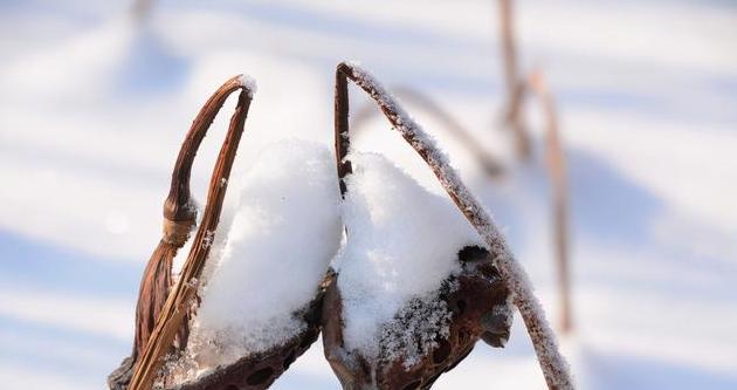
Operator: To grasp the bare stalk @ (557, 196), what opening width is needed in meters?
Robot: 0.01 m
